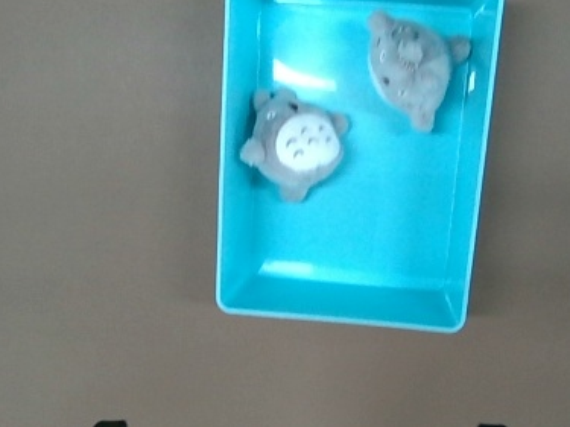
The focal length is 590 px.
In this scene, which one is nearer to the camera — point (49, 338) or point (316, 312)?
point (316, 312)

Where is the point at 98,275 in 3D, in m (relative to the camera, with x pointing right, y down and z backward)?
(-0.215, 0.073, -0.703)

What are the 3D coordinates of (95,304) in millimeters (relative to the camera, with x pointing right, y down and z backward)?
(-222, 108, -710)

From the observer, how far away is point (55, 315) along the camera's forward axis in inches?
28.33

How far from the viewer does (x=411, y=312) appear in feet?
1.910

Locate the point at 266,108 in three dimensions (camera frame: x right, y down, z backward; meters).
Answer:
(-0.017, -0.104, -0.596)

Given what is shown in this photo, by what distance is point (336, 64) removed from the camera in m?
0.623

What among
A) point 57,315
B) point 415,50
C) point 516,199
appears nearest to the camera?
point 415,50

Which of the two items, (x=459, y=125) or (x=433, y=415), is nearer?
(x=459, y=125)

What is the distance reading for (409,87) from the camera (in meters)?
0.551

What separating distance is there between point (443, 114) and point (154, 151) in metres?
0.316

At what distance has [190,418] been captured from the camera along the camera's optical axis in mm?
716

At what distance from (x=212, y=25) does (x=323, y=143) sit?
0.181 meters

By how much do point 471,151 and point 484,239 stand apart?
0.119 m

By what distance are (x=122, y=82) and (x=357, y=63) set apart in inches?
10.05

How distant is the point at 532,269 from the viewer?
2.050ft

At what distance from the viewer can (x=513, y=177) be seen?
61.2 centimetres

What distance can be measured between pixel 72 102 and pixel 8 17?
110mm

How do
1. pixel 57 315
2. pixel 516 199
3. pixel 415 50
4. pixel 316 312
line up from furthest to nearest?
pixel 57 315 → pixel 516 199 → pixel 316 312 → pixel 415 50

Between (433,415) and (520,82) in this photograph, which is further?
(433,415)

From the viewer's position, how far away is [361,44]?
2.021ft

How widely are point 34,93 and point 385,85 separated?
38.7 centimetres

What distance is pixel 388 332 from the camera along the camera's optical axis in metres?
0.661
